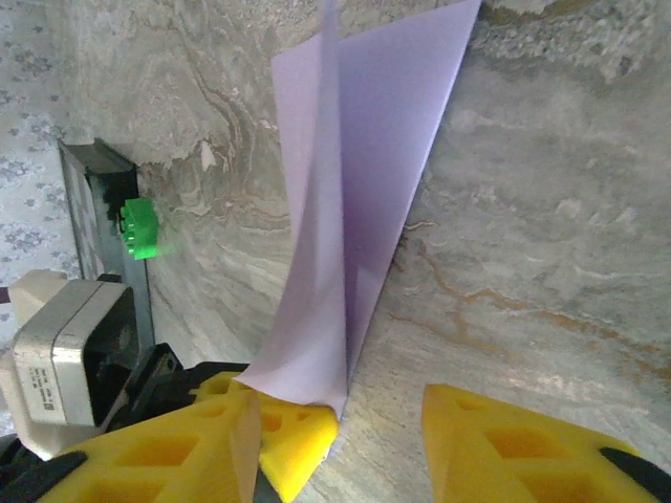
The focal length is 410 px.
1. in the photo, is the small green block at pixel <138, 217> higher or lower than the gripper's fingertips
higher
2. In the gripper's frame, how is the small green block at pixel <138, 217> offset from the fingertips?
left: 6.9 inches; down: 2.1 inches; forward: 10.7 inches
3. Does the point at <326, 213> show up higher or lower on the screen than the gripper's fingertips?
higher
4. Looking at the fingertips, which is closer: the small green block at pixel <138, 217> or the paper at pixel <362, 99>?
the paper
